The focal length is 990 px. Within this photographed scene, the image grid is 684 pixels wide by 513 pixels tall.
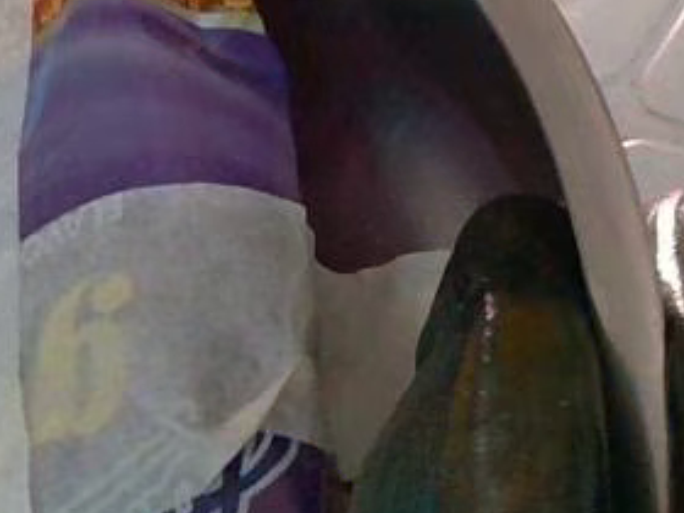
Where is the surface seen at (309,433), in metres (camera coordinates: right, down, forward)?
(-0.003, 0.016, 0.092)

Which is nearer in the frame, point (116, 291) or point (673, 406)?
point (673, 406)

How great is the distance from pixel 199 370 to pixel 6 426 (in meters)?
0.019

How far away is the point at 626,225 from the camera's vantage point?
0.070 metres

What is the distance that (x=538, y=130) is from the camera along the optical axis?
0.265ft

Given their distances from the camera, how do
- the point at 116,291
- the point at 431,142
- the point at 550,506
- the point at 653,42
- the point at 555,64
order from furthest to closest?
1. the point at 653,42
2. the point at 431,142
3. the point at 116,291
4. the point at 555,64
5. the point at 550,506

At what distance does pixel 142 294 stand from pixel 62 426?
14 mm

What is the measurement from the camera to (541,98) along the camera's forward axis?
3.11 inches

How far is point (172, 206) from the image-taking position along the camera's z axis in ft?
0.340

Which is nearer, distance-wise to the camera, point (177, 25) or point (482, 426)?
point (482, 426)

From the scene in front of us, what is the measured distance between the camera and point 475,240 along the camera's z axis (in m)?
0.083

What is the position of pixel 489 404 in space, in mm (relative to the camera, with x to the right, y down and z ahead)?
(9, 9, 62)

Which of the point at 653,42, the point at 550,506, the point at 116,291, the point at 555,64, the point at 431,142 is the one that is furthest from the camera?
the point at 653,42

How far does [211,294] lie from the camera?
10.0 cm

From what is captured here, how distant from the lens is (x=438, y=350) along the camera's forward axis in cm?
7.2

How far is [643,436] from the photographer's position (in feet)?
0.214

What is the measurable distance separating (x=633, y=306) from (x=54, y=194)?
0.065 m

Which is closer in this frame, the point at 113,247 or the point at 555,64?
the point at 555,64

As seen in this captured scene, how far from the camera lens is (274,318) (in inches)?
3.92

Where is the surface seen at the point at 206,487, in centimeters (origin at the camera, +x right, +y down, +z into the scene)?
(-1.1, 1.9, 8.9)

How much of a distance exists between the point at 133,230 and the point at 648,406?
5.7 cm

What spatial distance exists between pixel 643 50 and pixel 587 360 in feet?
0.392
